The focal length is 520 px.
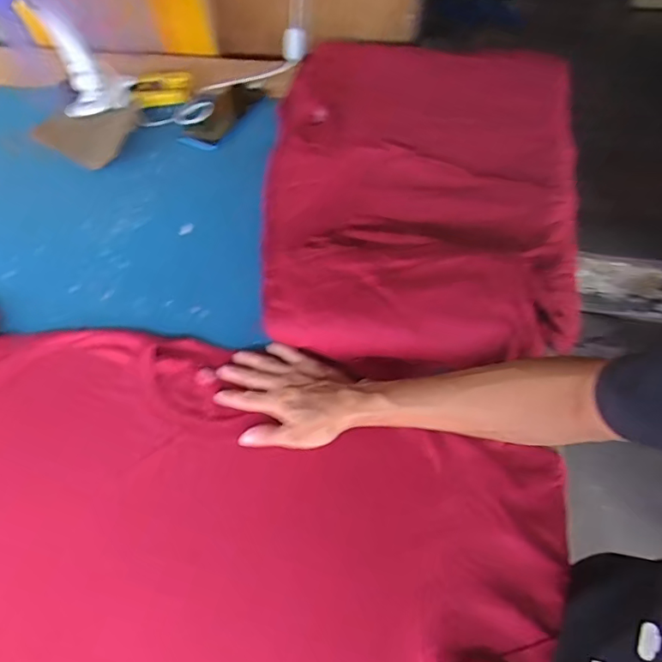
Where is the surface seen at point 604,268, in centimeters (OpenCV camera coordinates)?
(74.4, -16.9, 142.3)

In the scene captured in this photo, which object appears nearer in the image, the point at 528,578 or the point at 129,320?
the point at 528,578

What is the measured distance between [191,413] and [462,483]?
1.021 feet

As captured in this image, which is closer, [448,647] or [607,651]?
[607,651]

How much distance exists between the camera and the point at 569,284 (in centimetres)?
64.4

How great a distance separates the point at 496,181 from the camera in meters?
0.719

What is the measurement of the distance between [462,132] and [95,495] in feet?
2.207

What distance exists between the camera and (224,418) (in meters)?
0.606

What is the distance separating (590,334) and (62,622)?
4.967 ft

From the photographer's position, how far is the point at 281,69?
3.075ft

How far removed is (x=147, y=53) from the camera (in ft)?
3.267

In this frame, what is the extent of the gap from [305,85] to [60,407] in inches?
21.81

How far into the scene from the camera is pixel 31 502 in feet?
1.855

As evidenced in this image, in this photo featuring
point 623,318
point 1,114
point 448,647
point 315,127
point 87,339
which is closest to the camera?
point 448,647

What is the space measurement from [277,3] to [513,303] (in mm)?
716

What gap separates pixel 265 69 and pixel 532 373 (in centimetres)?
78.3

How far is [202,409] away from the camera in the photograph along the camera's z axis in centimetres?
61.1

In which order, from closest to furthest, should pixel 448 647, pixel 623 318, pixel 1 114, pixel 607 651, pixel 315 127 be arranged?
1. pixel 607 651
2. pixel 448 647
3. pixel 315 127
4. pixel 1 114
5. pixel 623 318

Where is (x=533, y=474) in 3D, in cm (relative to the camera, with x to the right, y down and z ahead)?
(21.2, 15.0, 54.9)

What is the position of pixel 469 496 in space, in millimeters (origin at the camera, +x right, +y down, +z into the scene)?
(142, 170, 538)

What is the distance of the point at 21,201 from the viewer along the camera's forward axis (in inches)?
32.68

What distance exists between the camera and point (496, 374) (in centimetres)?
48.8

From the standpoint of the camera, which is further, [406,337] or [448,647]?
[406,337]
